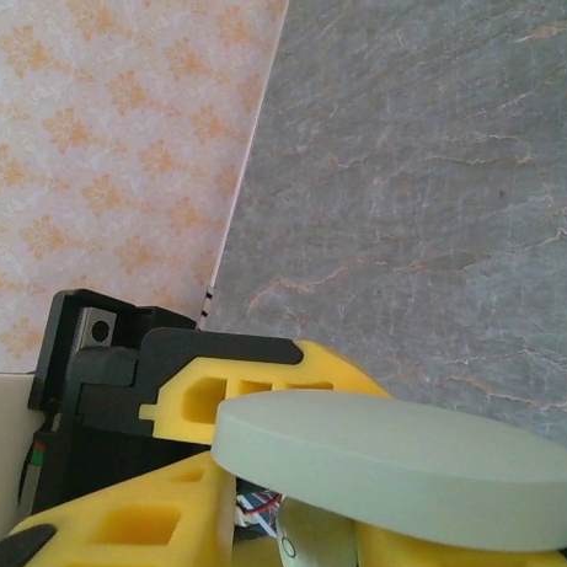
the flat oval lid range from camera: 5.7 cm.
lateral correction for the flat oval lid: Right.
